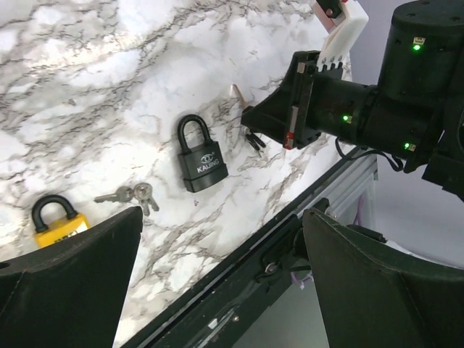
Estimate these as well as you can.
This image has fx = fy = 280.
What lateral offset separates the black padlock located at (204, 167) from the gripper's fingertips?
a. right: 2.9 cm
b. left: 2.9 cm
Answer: b. left: 2.9 cm
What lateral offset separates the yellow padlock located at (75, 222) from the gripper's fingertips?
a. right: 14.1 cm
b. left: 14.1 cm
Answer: b. left: 14.1 cm
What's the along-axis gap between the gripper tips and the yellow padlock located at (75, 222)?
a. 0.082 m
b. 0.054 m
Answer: b. 0.054 m
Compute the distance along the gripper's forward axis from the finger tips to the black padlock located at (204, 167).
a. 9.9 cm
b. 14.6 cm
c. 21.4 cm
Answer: b. 14.6 cm
